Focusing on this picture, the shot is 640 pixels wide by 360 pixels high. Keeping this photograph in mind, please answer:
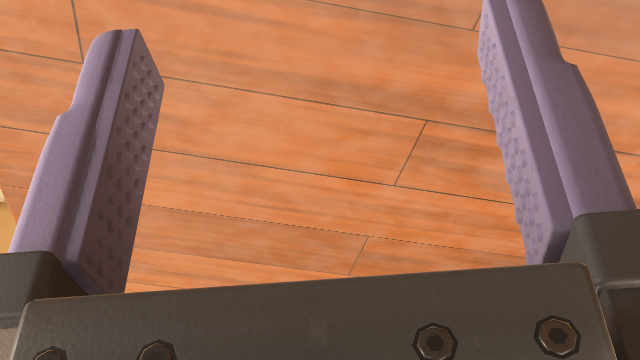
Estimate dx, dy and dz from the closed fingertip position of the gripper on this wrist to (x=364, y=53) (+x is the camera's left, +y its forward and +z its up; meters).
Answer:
(-0.045, 0.468, 0.095)

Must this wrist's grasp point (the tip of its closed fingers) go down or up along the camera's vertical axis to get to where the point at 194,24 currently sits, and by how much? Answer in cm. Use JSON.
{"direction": "up", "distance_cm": 11.9}

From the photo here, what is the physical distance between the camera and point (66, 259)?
9.2 centimetres

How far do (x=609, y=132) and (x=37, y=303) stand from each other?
2.288 feet

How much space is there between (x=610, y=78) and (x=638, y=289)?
23.44 inches

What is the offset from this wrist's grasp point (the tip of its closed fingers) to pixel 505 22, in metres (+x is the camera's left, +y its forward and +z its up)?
(-0.035, -0.017, -0.001)

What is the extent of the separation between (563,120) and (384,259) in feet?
2.795

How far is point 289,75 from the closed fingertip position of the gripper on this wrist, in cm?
50.4

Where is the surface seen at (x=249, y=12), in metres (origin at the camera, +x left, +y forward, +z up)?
(0.065, 0.561, 0.155)

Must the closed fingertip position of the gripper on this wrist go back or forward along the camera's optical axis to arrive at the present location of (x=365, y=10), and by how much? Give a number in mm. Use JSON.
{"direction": "forward", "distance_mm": 426}

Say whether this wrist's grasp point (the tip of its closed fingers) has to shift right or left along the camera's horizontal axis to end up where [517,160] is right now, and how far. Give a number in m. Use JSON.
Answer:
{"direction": "right", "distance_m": 0.035}

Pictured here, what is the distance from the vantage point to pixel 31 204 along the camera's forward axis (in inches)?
3.86

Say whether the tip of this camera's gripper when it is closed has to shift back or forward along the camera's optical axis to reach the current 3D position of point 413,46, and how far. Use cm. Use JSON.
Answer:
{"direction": "forward", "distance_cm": 45.7}

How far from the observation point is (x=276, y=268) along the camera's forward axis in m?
0.976

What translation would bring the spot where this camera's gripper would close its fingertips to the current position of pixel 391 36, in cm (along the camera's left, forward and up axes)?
(-7.0, 44.9, 10.7)

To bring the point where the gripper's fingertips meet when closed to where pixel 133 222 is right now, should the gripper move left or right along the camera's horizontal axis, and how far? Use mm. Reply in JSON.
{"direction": "left", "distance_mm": 33}

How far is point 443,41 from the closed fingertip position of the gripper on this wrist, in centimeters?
47.7

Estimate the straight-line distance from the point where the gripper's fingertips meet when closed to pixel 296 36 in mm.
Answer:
468

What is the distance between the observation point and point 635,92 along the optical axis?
62.0 cm

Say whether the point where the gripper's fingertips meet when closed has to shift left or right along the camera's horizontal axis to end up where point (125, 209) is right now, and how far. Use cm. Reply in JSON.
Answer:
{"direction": "left", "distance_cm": 3.3}
